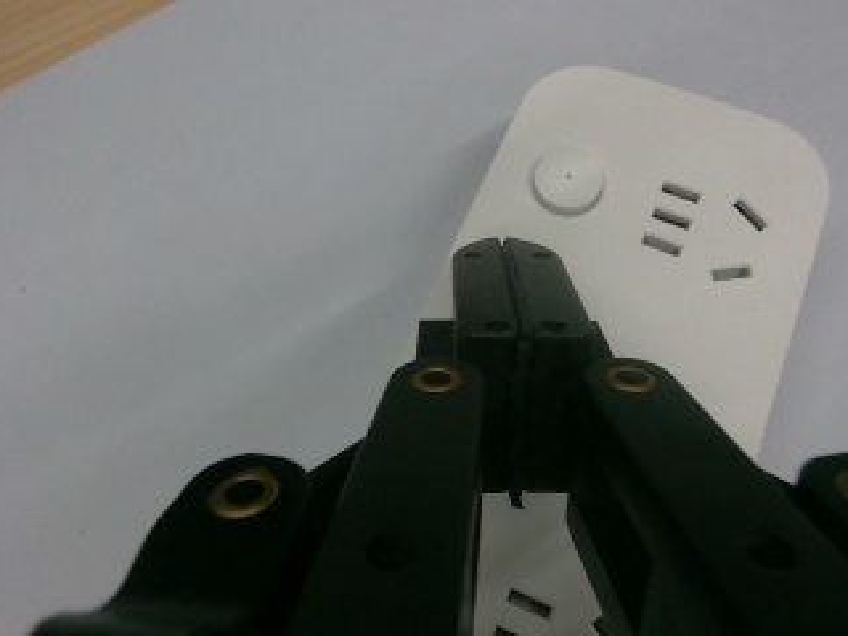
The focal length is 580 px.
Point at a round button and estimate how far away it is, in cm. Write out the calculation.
Position in the image: (568, 178)
Edges: (533, 181), (602, 181)
Span in pixels = 602 − 533 = 69 px
Real span ≈ 1.4 cm
Distance = focal length × real span ÷ span in pixels = 580 × 1.4 ÷ 69 = 11.8 cm
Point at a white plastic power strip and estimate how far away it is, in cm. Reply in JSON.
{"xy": [653, 181], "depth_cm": 12.1}
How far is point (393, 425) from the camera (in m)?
0.068
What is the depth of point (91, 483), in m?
0.138
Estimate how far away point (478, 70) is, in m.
0.169
